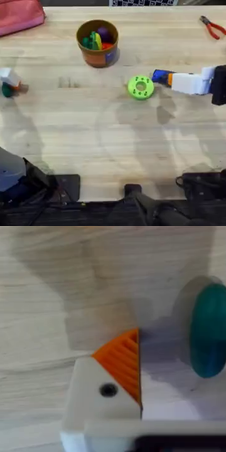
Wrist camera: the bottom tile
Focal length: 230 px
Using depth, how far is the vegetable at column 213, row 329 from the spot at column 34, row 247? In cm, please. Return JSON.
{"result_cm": 13.5}

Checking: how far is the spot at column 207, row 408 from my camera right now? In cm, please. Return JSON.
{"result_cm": 23.7}

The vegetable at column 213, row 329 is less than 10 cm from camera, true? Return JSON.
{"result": false}

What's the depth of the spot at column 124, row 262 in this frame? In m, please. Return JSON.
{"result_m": 0.146}

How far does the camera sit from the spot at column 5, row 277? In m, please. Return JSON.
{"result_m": 0.155}

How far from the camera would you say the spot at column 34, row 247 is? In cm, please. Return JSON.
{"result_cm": 14.1}

